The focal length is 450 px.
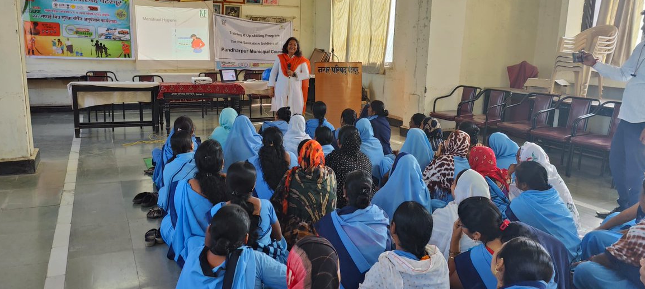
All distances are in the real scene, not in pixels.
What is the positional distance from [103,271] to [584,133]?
5.04m

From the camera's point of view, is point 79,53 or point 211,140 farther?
point 79,53

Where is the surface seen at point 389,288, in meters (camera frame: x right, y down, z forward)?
(0.22, 0.48, 1.53)

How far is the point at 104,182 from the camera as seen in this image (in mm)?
4481

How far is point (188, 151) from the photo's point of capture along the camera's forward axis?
3184 mm

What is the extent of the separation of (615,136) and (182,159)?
11.4ft

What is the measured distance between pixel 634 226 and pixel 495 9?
6.09 m

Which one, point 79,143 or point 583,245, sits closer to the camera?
point 583,245

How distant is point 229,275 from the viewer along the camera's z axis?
5.35ft

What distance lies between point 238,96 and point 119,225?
465cm

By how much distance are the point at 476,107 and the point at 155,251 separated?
18.6 feet

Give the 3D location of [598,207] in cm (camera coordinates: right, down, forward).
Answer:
(249, 57, 411)

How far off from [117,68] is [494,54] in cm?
712

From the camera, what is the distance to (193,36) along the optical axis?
31.2 feet

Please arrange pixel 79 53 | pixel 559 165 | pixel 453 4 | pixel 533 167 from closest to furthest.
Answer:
pixel 533 167 < pixel 559 165 < pixel 453 4 < pixel 79 53

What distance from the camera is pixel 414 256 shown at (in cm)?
158

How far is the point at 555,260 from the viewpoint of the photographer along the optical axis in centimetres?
178

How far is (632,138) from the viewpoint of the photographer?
12.0 ft

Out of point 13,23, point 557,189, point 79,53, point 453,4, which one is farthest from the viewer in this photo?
point 79,53

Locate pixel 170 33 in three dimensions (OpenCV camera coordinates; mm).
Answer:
(-3127, -2282, 9298)

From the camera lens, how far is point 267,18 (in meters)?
9.99

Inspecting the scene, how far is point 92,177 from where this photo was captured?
4.63 m

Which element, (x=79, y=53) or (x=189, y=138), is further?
(x=79, y=53)
